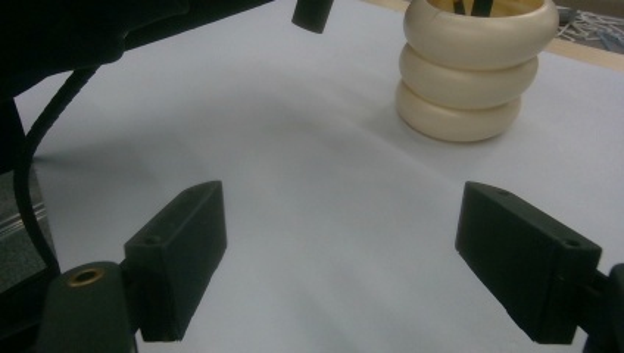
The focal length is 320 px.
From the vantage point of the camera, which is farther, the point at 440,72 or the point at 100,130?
the point at 100,130

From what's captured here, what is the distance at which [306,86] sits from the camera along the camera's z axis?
34.8 cm

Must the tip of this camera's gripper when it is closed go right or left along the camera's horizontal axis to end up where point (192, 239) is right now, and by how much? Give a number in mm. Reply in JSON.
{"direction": "left", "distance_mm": 37}

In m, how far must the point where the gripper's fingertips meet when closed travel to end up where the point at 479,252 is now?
0.047

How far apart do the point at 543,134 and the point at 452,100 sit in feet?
0.322

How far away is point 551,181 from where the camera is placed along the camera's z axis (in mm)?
231

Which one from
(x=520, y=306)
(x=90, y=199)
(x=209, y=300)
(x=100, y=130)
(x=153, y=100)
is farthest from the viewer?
(x=153, y=100)

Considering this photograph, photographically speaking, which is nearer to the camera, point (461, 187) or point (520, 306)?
point (520, 306)

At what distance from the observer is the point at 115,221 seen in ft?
0.769

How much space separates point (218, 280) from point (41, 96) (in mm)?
347

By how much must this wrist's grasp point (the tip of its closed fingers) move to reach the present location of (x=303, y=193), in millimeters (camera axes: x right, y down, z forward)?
(-15, 6, 128)

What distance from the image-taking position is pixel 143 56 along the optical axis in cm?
42.6

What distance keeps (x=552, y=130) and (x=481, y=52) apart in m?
0.122

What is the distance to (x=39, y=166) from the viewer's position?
283 millimetres

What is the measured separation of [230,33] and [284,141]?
0.269 m

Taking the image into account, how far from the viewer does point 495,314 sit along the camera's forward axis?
0.171 metres

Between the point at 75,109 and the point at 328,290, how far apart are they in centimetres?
34.1

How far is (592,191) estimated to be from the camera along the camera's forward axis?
0.222 meters

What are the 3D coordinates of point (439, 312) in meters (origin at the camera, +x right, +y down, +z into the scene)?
(0.070, 0.074, 0.173)

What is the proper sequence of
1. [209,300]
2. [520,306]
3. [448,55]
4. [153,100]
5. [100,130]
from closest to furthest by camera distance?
[520,306], [209,300], [448,55], [100,130], [153,100]

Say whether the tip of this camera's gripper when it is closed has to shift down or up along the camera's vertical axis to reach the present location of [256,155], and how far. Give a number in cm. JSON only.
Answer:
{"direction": "up", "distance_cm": 2.5}

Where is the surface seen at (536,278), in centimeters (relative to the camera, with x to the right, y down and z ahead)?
(5.1, 2.3, 7.1)

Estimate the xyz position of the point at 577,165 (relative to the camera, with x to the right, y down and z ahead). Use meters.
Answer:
(0.201, -0.008, 0.240)

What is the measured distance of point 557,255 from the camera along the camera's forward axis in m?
0.066

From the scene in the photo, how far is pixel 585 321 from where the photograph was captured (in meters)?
0.066

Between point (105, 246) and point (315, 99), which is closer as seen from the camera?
point (105, 246)

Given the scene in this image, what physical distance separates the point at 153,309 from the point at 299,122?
0.818 ft
